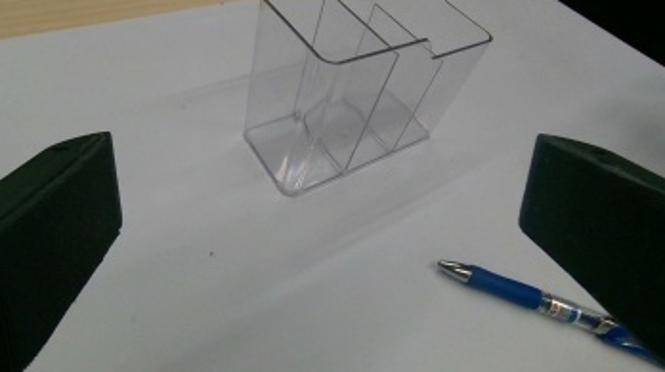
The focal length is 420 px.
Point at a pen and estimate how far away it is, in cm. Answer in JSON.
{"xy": [545, 306], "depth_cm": 22.0}
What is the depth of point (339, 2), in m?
0.220
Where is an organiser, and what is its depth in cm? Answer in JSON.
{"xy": [365, 71], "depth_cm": 18.9}
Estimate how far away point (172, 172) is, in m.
0.245
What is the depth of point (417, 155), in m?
0.287
